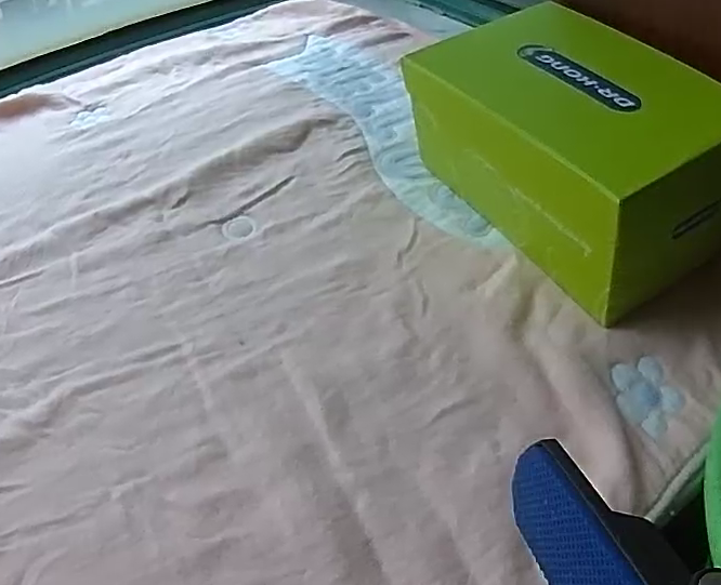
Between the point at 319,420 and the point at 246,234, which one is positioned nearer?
the point at 319,420

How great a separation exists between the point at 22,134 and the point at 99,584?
1.625 ft

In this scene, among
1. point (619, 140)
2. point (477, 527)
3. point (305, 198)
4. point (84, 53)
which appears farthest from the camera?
point (84, 53)

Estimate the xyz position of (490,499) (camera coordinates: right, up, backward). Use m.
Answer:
(0.059, -0.090, -0.279)

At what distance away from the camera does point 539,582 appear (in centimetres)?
24.7

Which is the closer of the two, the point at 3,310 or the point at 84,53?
the point at 3,310

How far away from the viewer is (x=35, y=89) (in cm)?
66.4

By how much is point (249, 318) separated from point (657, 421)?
23.0cm

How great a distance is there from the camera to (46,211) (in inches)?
18.87

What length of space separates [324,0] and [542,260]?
54.1 centimetres

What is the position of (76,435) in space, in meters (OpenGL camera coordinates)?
(-0.144, -0.076, -0.317)

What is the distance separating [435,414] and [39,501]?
19.7 cm

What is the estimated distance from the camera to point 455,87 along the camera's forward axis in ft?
1.284

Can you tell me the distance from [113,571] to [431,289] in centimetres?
23.0

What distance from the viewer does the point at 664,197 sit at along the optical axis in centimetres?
30.8

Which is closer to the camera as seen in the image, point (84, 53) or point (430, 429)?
point (430, 429)

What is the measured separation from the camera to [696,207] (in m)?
0.329

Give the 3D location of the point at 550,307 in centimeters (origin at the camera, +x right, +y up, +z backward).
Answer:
(10.7, -0.9, -36.5)

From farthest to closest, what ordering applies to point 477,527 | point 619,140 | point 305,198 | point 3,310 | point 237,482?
point 305,198
point 3,310
point 619,140
point 237,482
point 477,527

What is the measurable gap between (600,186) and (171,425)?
239 millimetres

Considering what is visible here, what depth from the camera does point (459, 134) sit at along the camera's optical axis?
1.347 feet

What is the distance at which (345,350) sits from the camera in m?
0.354

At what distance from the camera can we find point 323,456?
0.303 m
